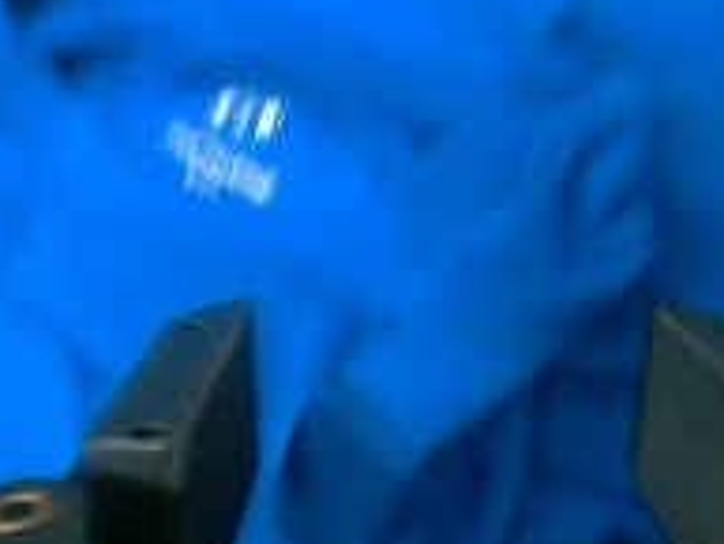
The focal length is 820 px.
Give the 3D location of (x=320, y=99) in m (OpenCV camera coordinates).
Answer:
(-0.007, -0.031, 0.149)

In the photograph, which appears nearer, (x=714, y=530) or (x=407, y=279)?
(x=714, y=530)

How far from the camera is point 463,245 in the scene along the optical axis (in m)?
0.120

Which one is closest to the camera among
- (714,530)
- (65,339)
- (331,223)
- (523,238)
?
(714,530)

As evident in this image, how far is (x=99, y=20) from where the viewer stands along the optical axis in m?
0.167

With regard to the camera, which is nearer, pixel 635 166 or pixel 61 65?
pixel 635 166

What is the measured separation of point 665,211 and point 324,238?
0.054m

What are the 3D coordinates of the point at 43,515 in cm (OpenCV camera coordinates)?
(-2.6, 2.0, 6.5)

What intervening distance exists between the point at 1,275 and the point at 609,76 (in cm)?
12.2

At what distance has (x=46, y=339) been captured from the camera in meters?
0.163

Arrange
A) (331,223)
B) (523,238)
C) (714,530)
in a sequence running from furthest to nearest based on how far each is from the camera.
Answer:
(331,223), (523,238), (714,530)

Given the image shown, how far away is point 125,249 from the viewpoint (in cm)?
15.3

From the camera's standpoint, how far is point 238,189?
149 millimetres

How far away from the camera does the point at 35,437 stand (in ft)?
0.510

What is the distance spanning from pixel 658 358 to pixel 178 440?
0.055m

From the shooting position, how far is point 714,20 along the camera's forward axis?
126 mm

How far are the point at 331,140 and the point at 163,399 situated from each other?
7.8 cm

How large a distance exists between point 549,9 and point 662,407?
7.3 cm

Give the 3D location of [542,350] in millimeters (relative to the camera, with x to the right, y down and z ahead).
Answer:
(24, 11, 108)

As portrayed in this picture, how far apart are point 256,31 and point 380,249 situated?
0.170 feet

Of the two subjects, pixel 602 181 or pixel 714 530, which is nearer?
pixel 714 530

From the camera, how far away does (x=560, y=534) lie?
0.335 feet

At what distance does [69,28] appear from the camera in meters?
0.168
